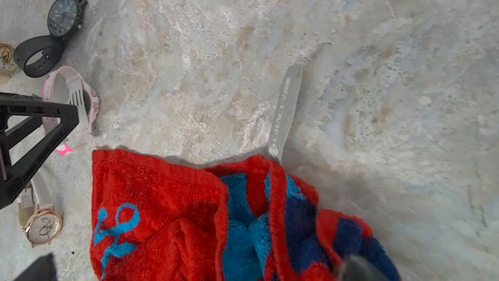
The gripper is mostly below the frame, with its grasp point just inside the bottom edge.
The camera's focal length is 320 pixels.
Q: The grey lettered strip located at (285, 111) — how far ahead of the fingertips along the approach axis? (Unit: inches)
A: Around 4.5 inches forward.
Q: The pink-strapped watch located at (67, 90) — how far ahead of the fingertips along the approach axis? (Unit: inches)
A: Around 8.1 inches forward.
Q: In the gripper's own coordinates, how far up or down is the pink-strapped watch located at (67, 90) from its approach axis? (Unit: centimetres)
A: Shift 4.3 centimetres down.
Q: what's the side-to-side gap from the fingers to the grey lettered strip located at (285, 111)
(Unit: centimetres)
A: Roughly 4.9 centimetres to the right.
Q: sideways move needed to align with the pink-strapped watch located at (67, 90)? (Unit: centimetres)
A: Maybe 13.3 centimetres to the left.
